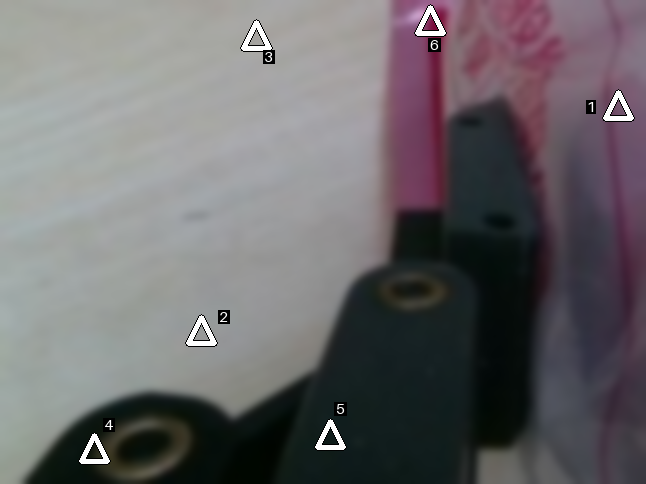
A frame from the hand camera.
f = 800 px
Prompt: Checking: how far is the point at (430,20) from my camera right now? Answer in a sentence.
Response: The picture puts the point at (430,20) at a depth of 6.5in.

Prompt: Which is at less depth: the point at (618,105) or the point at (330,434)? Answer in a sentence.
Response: Between the point at (618,105) and the point at (330,434), the one closer to the camera is the point at (330,434).

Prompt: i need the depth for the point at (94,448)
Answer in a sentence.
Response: From the lens, the point at (94,448) is about 2.7in away.

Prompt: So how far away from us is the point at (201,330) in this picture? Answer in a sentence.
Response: Looking through the camera, the point at (201,330) is about 5.7in away.

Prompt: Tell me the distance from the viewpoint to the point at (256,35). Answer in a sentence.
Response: The camera sees the point at (256,35) at a depth of 6.7in.

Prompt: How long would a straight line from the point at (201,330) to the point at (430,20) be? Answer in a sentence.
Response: The actual distance between the point at (201,330) and the point at (430,20) is close to 3.1in.

